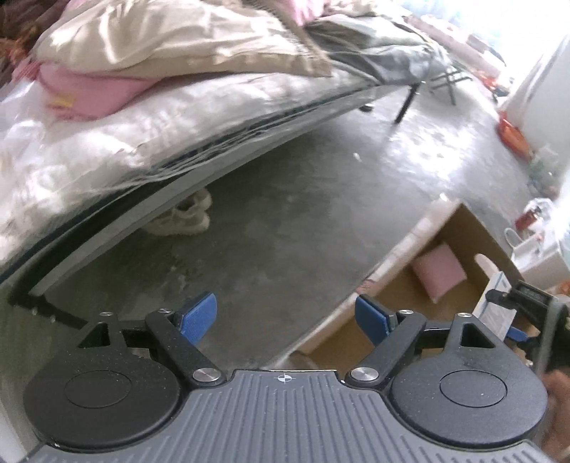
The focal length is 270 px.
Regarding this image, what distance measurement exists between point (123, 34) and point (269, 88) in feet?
1.030

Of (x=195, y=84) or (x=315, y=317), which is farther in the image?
(x=315, y=317)

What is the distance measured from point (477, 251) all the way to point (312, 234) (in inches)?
23.05

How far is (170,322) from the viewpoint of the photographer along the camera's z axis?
0.093 metres

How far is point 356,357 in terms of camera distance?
0.363 meters

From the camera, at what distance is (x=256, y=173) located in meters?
1.011

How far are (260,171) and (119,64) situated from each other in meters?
0.721

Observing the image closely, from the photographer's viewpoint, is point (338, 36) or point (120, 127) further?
point (338, 36)

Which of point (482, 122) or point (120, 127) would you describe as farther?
point (482, 122)

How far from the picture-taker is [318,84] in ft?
1.659

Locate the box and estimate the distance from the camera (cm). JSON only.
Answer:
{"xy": [477, 228], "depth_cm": 38.4}

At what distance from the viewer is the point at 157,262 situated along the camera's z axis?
31.71 inches

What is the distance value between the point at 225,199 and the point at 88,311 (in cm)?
64.3

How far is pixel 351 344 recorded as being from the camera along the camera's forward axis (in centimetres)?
37.1

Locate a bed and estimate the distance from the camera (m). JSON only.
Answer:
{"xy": [107, 142], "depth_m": 0.320}

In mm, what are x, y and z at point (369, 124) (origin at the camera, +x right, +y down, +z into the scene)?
(433, -581, 1266)

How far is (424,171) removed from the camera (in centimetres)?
116.7

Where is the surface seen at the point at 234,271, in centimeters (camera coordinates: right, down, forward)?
(-16.5, 11.7, 83.0)

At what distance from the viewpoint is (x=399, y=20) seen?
79.1 cm
